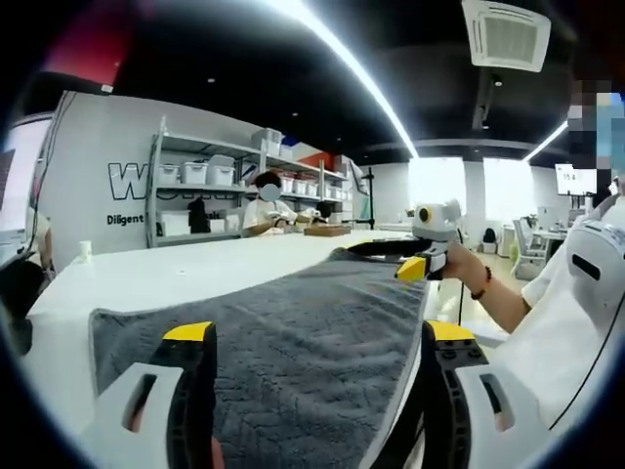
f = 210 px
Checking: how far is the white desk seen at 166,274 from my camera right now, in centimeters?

Roughly 46.1 cm.

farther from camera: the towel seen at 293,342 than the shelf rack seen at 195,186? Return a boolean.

False

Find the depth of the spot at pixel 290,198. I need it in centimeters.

Roughly 366.0 cm.

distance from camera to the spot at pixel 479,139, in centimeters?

Roughly 339.9 cm.

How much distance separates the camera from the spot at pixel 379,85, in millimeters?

Roughly 2390 mm.

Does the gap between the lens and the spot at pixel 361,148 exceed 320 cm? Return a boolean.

True

